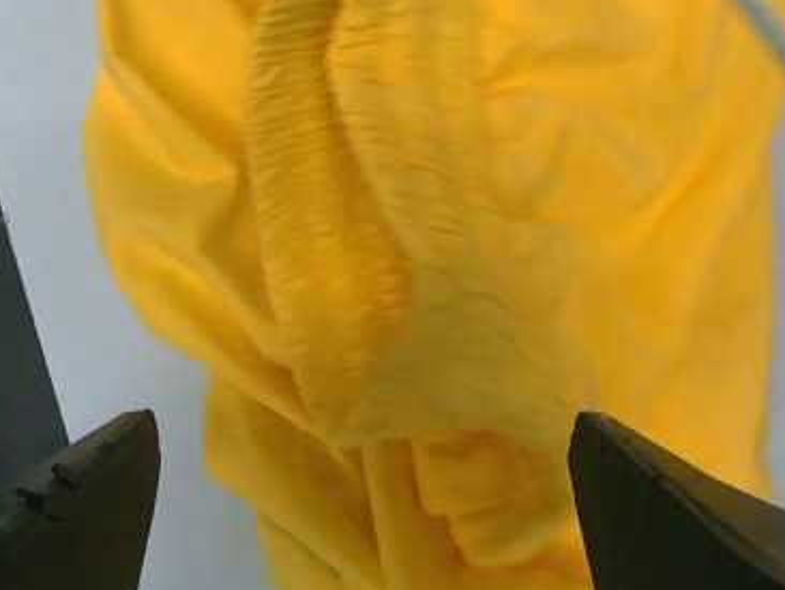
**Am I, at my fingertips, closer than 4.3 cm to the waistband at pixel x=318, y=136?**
No.

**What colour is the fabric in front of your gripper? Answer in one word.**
Yellow

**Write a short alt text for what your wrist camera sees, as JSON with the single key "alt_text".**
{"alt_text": "Crumpled yellow fabric with a gathered band on a pale surface, seen between two dark gripper fingers"}

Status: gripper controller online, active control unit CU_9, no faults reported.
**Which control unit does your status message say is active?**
The active control unit is CU_9.

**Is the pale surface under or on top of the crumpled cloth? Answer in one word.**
Under

